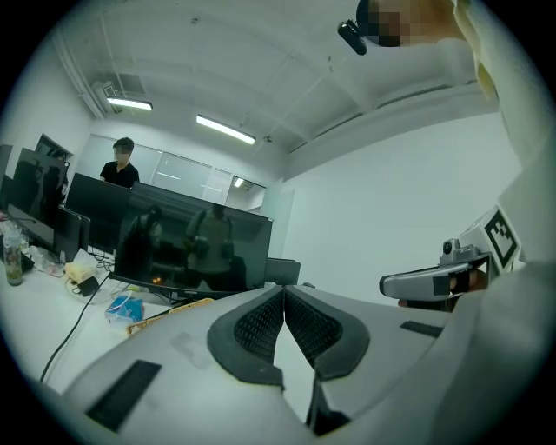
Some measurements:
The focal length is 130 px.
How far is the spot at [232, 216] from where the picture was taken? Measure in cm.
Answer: ~52.5 cm
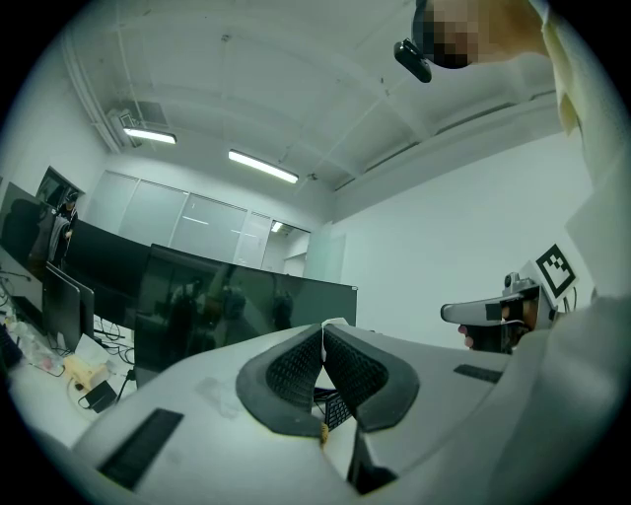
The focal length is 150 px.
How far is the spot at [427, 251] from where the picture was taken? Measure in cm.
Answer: ~129.5 cm
